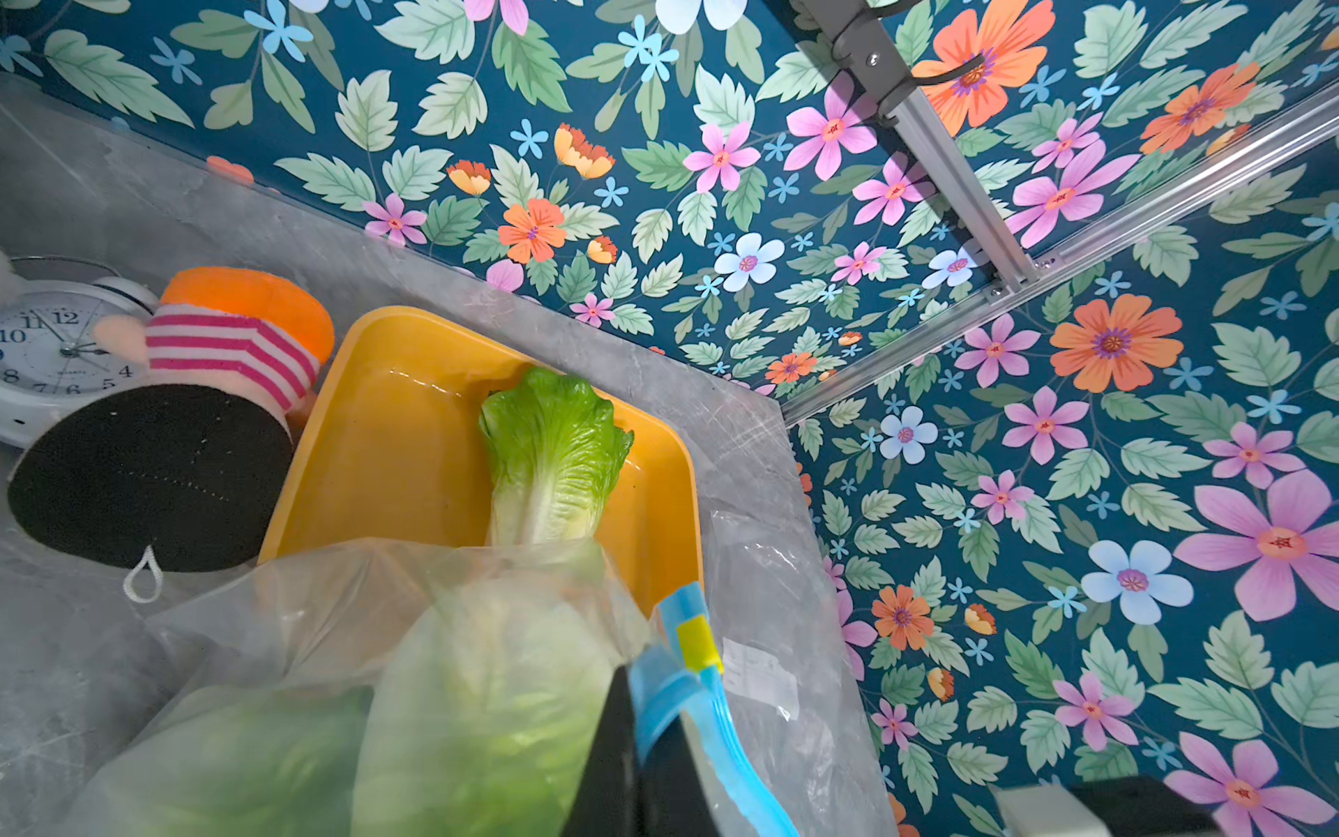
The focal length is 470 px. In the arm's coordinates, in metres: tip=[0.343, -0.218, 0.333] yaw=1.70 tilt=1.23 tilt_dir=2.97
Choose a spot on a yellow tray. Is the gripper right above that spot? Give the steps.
Yellow tray: at (391, 448)
Going straight down, the gripper lands at: (319, 759)
Gap right in the image ~ -0.023 m, ignoring height (the point only appears right of the landing spot because of the viewpoint)
Gap up in the image ~ 0.203 m
Image right, in the arm's axes = (cos(yaw), sin(yaw)) = (cos(1.70), sin(1.70)) = (-0.129, 0.992)
Image up, in the arm's axes = (-sin(yaw), cos(yaw)) = (-0.992, -0.129)
Move = gap right * image right + gap up * image up = -0.023 * (-0.129, 0.992) + 0.203 * (-0.992, -0.129) = (-0.198, -0.049) m
Goal = tip + move = (0.343, -0.218) + (-0.198, -0.049) = (0.145, -0.267) m
Length of the move = sqrt((-0.198)**2 + (-0.049)**2) = 0.204 m
Lined up (within 0.02 m)? 0.204 >= 0.02, so no
